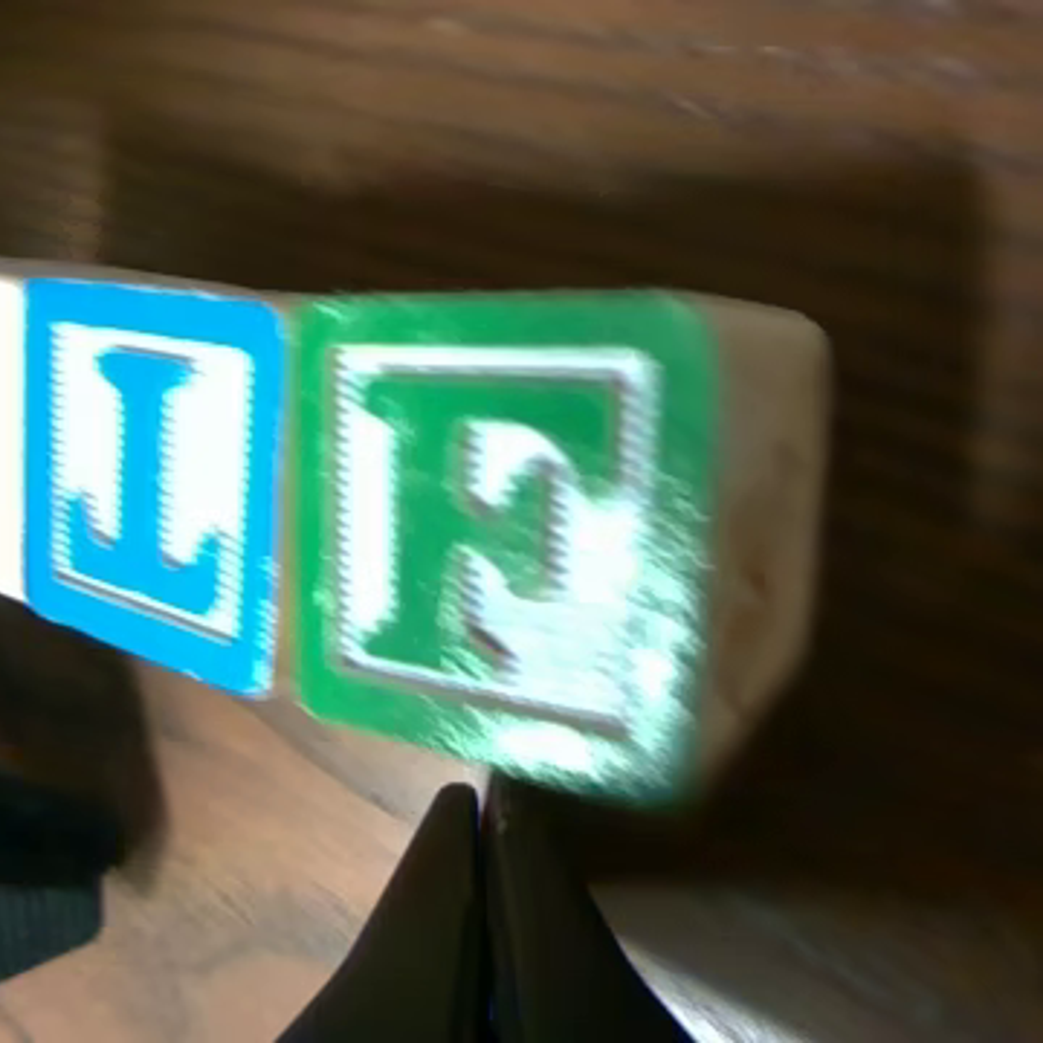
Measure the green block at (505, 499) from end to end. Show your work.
Real size ≈ 2.9 cm
Edge pixels: (505, 296), (505, 769)
Apparent size = 769 − 296 = 473 px
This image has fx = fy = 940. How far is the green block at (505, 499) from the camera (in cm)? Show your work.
Depth = focal length × real size ÷ apparent size = 940 × 2.9 ÷ 473 = 5.8 cm
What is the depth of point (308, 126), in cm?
9.8
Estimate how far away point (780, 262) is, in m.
0.076
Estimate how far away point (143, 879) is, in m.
0.130
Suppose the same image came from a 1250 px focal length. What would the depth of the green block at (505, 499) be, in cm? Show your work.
Depth = focal length × real size ÷ apparent size = 1250 × 2.9 ÷ 473 = 7.7 cm
